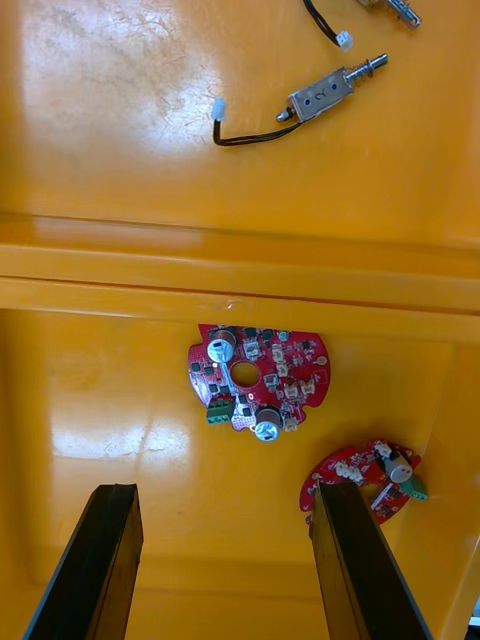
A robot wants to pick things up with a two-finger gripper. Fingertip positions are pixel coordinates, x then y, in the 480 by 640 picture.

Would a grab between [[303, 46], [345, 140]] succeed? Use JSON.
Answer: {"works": true}

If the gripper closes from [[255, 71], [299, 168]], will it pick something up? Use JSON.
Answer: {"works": false, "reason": "slips"}

